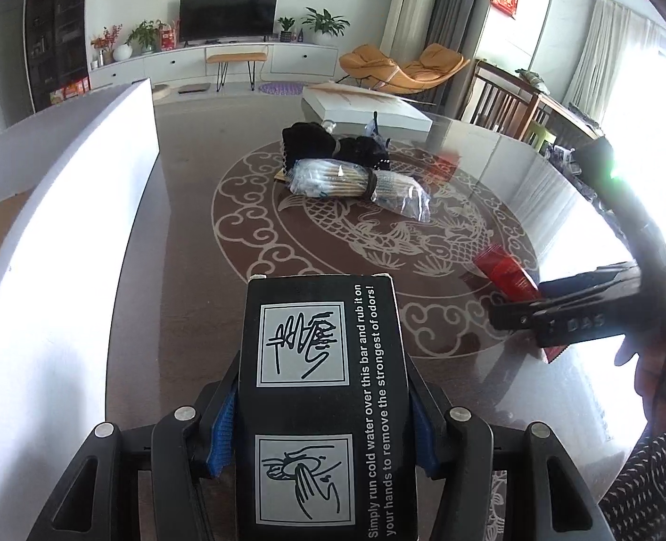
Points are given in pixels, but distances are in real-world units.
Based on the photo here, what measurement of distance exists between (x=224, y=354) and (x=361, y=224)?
15.7 cm

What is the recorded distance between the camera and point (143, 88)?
0.647 ft

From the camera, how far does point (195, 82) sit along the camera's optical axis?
2015 millimetres

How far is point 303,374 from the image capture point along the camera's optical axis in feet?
0.287

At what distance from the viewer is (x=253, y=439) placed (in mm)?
75

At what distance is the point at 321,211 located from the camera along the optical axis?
25.1cm

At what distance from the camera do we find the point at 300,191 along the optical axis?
0.781 ft

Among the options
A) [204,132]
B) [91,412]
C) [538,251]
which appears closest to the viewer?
[91,412]

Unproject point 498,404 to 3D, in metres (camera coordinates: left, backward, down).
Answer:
(-0.115, -0.161, 0.090)

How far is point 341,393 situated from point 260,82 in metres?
2.822

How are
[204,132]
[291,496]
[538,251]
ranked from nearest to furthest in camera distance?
[291,496] → [538,251] → [204,132]

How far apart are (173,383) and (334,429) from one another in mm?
108

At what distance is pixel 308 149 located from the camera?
0.250 m

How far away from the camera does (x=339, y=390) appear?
0.277ft

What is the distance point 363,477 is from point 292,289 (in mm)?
69

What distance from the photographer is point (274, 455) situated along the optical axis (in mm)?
72

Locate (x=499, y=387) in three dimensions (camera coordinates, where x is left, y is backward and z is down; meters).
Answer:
(-0.119, -0.169, 0.080)

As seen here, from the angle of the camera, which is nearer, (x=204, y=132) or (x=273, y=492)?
(x=273, y=492)

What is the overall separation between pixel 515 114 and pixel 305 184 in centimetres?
233.9

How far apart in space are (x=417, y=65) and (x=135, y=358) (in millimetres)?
2604

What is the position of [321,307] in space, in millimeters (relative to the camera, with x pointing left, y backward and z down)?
(4, -102, 13)

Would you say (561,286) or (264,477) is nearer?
(264,477)

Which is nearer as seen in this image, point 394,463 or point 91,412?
point 394,463
